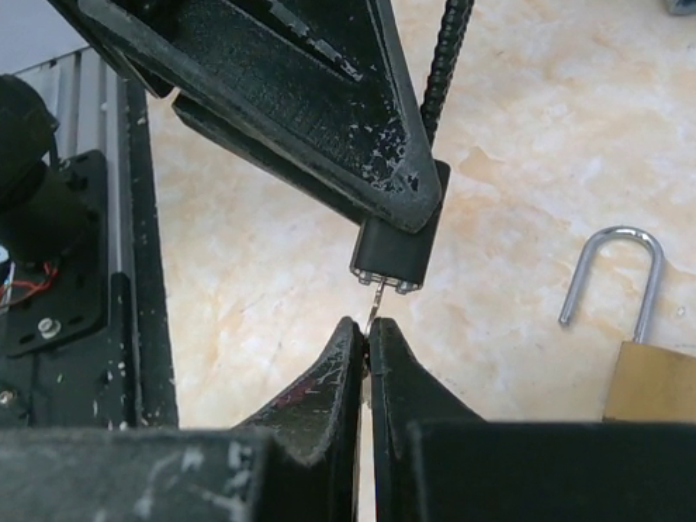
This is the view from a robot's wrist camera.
Operator: dist point (214,310) to point (464,268)?
A) 0.346 m
B) 0.169 m
C) 0.708 m
D) 1.448 m
Robot: B) 0.169 m
Operator: How far would I have to move to get from point (526,62) to point (516,296) in a straight line?
A) 0.053 m
B) 0.229 m
C) 0.110 m
D) 0.478 m
Robot: B) 0.229 m
Operator: If I'm looking through this camera, how far away is point (526,62)?
A) 0.448 m
B) 0.232 m
Robot: A) 0.448 m
Operator: Can you tell if point (301,232) is closer to the camera than point (516,296)?
A) Yes
B) No
Robot: B) No
Operator: Figure out whether point (464,268) or point (572,483) is nearer the camera.
A) point (572,483)
B) point (464,268)
Robot: A) point (572,483)
Operator: Depth reading at point (214,310)?
A) 0.844 m
B) 0.378 m
C) 0.565 m
Robot: B) 0.378 m
Operator: Using depth, how far is point (45,355) from point (572,483)?
A) 0.208 m
B) 0.418 m
Robot: B) 0.418 m
Operator: Can you tell how far point (45,355) is from the camera?
A) 0.816 m
B) 3.659 m
C) 1.727 m
D) 0.385 m
Robot: D) 0.385 m
